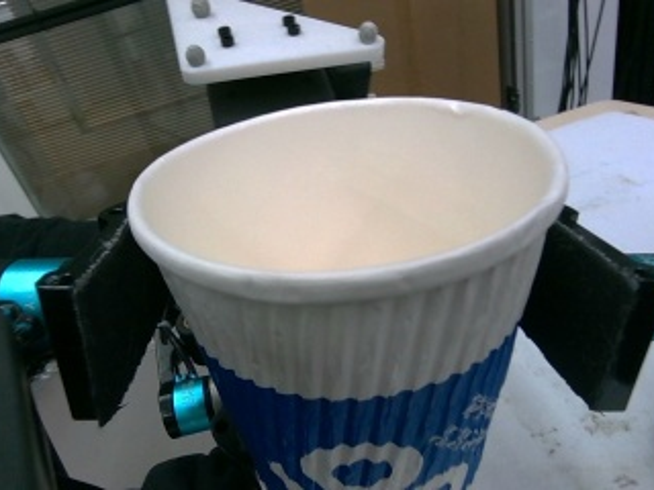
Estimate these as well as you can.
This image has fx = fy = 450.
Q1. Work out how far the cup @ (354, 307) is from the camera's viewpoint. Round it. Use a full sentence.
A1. The cup @ (354, 307) sits 0.06 m from the camera.

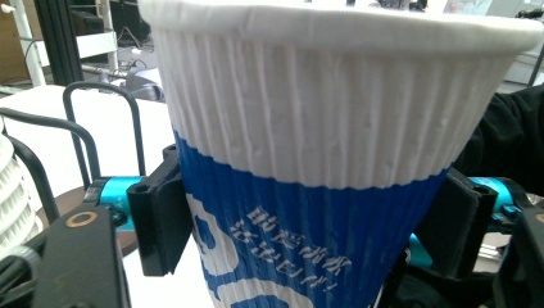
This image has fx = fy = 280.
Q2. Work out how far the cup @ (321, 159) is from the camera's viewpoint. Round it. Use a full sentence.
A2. The cup @ (321, 159) sits 0.05 m from the camera.

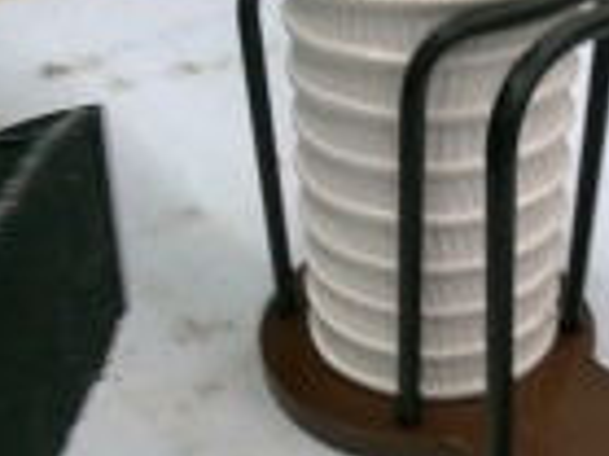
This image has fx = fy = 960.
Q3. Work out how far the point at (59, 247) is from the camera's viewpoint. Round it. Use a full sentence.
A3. The point at (59, 247) sits 0.10 m from the camera.

